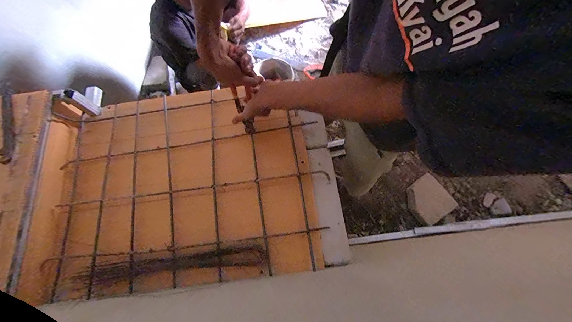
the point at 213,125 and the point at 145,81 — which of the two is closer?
the point at 213,125

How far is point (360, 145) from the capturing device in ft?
2.101

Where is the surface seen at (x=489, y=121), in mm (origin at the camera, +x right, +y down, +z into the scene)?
(218, -42, 257)

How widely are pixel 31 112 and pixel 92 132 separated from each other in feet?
0.440

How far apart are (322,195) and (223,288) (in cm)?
32.6

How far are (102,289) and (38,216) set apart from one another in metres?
0.246

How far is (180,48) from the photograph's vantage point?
3.921ft

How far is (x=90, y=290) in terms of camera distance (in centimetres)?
56.7

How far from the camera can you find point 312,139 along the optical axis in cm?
67.6

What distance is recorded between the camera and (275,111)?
0.664 m

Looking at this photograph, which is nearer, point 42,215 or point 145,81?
point 42,215

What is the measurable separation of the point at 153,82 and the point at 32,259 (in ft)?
4.375

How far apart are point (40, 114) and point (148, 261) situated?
0.499 m

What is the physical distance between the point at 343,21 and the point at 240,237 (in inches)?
21.66

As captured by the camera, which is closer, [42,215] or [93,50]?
[42,215]

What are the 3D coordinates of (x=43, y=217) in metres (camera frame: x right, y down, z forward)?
(-0.606, 0.140, 0.600)

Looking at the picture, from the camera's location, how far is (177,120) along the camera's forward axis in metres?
0.705

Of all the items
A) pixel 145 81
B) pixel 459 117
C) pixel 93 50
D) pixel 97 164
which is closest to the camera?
pixel 459 117

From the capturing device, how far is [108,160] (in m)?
0.680

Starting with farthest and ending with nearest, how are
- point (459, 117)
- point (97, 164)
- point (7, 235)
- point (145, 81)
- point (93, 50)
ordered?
point (145, 81)
point (93, 50)
point (97, 164)
point (7, 235)
point (459, 117)

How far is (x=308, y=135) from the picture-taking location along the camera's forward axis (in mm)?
678

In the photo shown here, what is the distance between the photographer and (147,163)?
675mm

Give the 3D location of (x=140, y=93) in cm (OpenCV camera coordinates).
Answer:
(-103.4, -47.6, 170.1)
